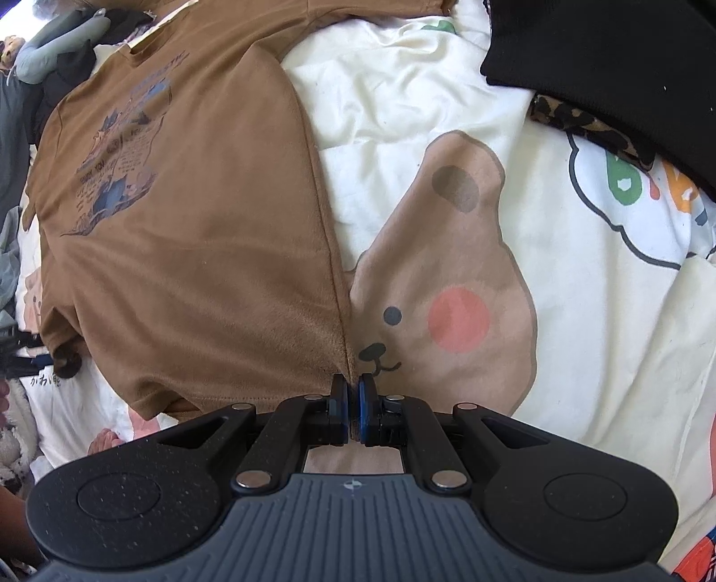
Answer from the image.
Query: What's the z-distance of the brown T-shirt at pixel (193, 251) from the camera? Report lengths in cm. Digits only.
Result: 21.1
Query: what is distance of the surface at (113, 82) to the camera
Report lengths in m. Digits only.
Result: 0.366
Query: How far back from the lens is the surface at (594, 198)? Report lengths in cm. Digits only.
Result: 15.7
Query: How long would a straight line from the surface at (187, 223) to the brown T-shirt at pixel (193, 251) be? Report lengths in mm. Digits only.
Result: 41
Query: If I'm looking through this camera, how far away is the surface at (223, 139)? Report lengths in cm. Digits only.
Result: 24.0
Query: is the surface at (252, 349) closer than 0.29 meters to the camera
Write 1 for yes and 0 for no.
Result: 1
